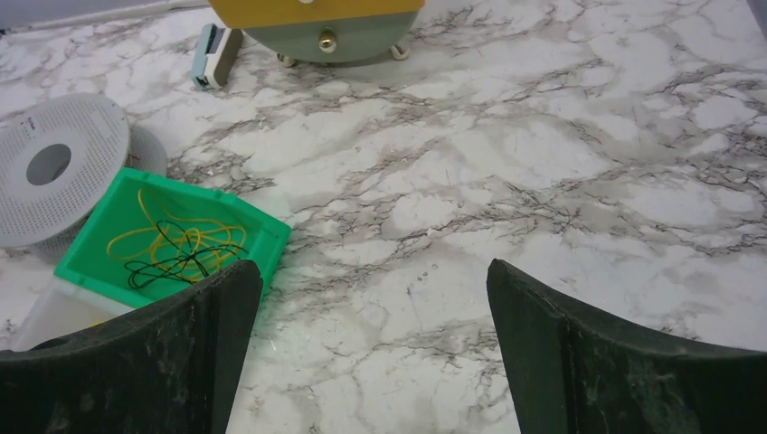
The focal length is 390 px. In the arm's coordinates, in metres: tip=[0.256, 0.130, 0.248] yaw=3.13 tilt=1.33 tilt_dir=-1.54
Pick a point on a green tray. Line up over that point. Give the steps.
Green tray: pixel (89, 268)
Spot straight below the gripper: (427, 350)
Offset right in the image ≈ -0.318 m
Offset up in the image ≈ 0.076 m
Image right, in the arm's axes = (cos(yaw), sin(yaw)) = (cos(3.13), sin(3.13)) = (-1.000, 0.012)
Image up, in the arm's axes = (-sin(yaw), cos(yaw)) = (-0.012, -1.000)
Move = offset right × image right + offset up × image up = -0.318 × (-1.000, 0.012) + 0.076 × (-0.012, -1.000) = (0.317, -0.080) m
Goal = tip + move = (0.256, 0.130) + (0.317, -0.080) = (0.573, 0.050) m
Distance to move = √(0.317² + (-0.080)²) = 0.327 m
Lined up to begin with (within 0.02 m)? 0.327 ≥ 0.02, so no
